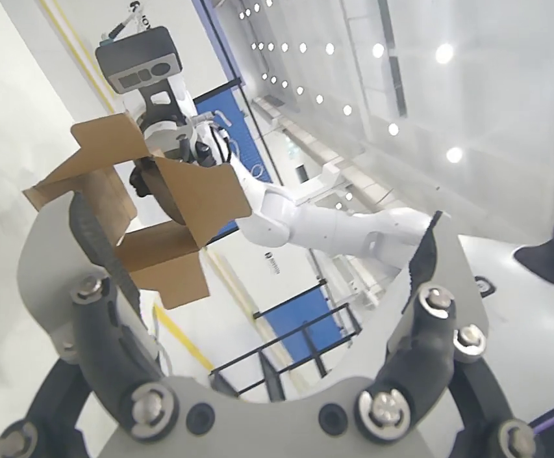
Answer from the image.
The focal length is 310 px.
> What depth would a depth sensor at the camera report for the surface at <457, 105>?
3.96 m
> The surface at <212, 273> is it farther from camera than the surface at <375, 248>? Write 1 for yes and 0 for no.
1
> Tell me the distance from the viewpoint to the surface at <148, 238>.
0.29 m
